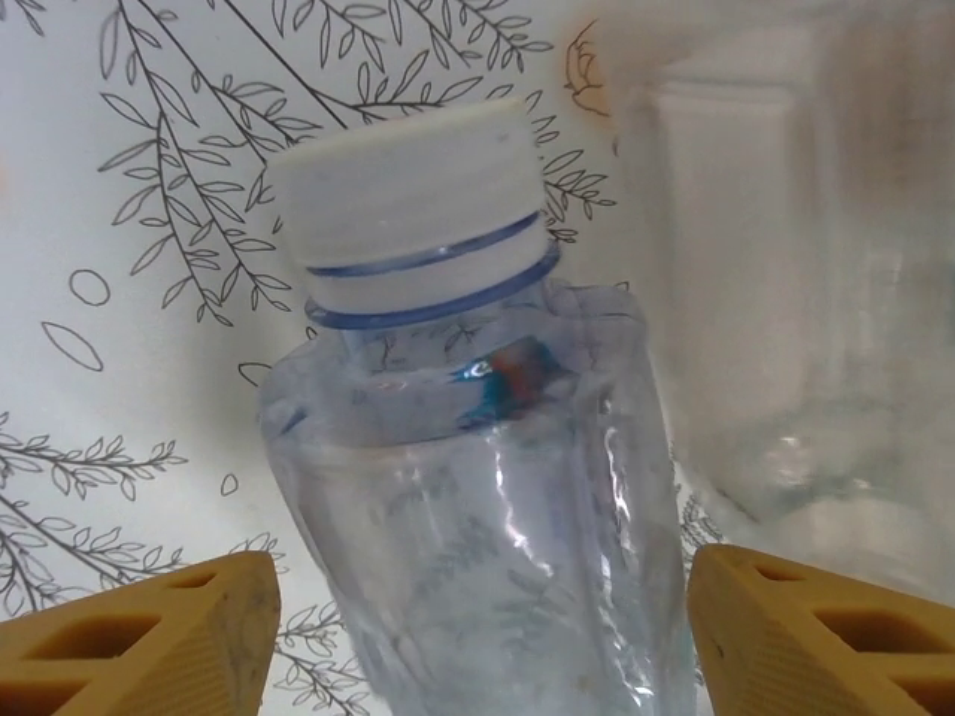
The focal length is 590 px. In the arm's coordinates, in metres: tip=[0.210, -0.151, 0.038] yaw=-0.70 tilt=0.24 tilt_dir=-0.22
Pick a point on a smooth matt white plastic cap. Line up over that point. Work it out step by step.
Smooth matt white plastic cap: pixel (411, 179)
Going straight down, the gripper lands at: (465, 525)
Error right in the picture ≈ -0.006 m
Error up in the picture ≈ 0.059 m
Picture right, in the arm's axes = (cos(yaw), sin(yaw)) = (cos(-0.70), sin(-0.70)) = (0.765, -0.644)
Picture up, in the arm's axes = (-sin(yaw), cos(yaw)) = (0.644, 0.765)
Move = error right × picture right + error up × picture up = -0.006 × (0.765, -0.644) + 0.059 × (0.644, 0.765) = (0.033, 0.049) m
Target = tip + move = (0.210, -0.151) + (0.033, 0.049) = (0.243, -0.102) m
Length of the move = √(0.033² + 0.049²) = 0.059 m
Lined up before the move (within 0.02 m)? 0.059 ≥ 0.02, so no
